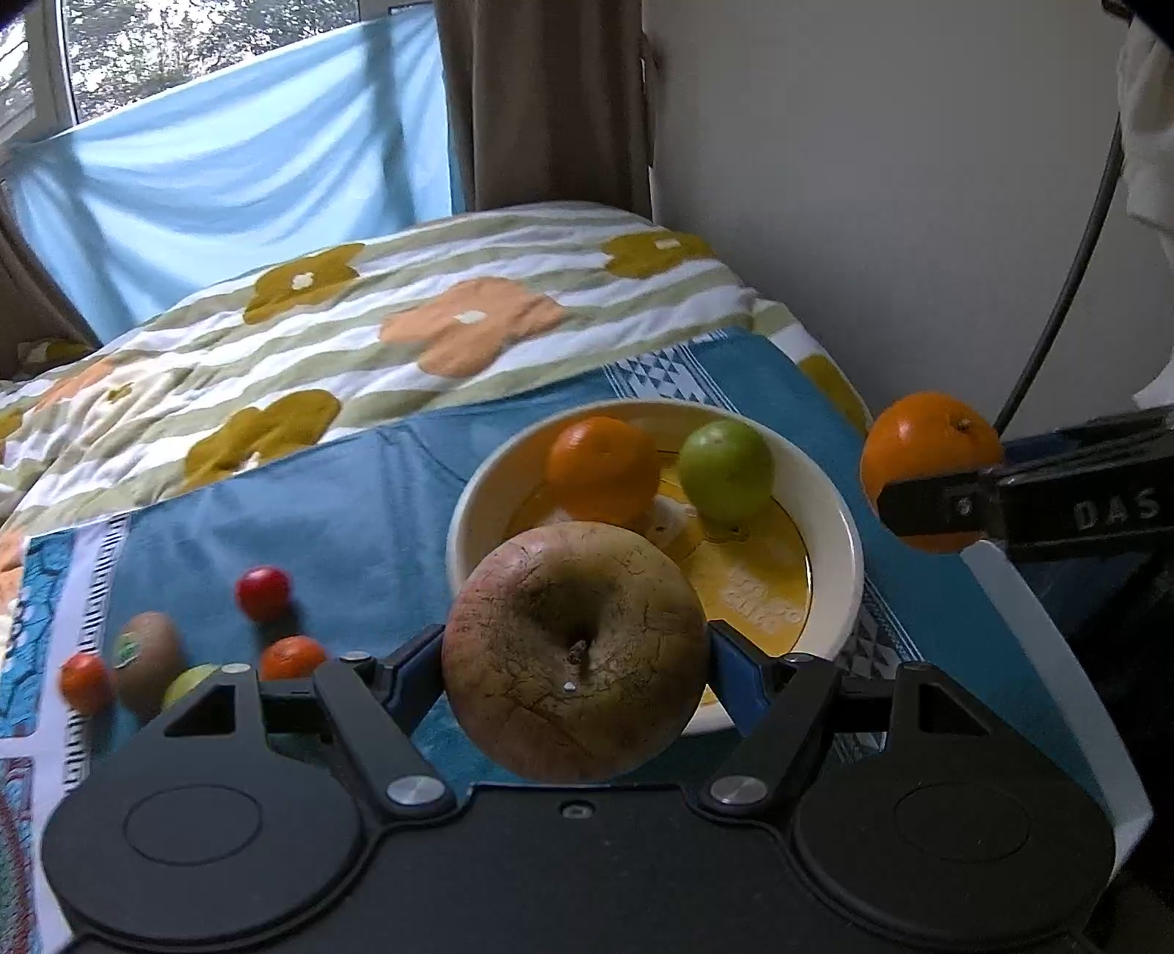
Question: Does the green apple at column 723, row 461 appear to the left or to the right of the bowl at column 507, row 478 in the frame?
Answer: right

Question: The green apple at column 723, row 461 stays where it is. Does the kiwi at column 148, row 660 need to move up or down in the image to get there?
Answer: up

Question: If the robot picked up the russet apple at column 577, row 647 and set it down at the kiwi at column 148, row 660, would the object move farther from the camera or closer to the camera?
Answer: farther

